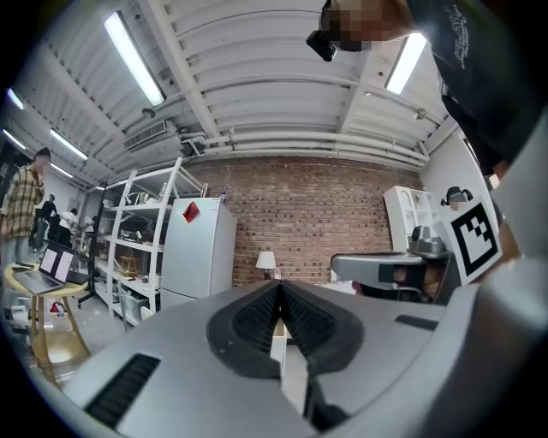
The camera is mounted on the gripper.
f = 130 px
What's the distance to pixel (x=181, y=127) from the camera position? No need to be exact. Tell me briefly. Around 158 centimetres.
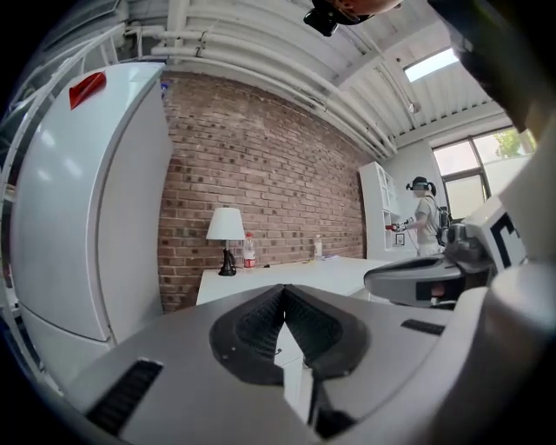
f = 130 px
What's the distance to pixel (x=252, y=155) from the camera position? No need to be exact. Tell me briefly. Around 96 centimetres.
